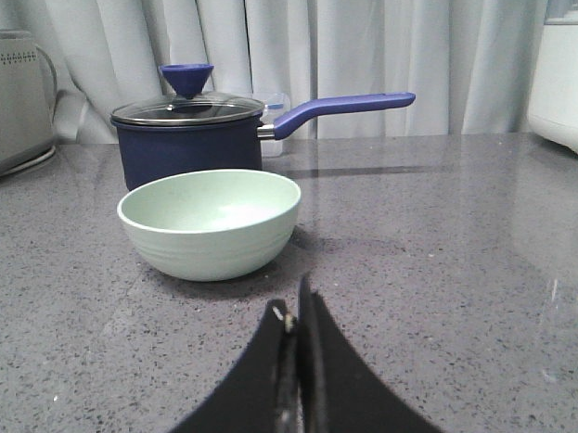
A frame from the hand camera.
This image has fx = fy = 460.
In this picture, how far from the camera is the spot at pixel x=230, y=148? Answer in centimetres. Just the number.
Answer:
47.5
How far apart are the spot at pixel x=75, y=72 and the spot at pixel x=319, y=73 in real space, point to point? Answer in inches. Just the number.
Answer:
15.8
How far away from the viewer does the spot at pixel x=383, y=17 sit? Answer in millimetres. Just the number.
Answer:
686
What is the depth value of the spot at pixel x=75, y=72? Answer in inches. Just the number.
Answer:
29.6
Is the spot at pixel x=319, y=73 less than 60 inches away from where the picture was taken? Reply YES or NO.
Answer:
YES
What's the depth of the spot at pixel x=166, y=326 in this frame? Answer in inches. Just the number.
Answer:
11.3
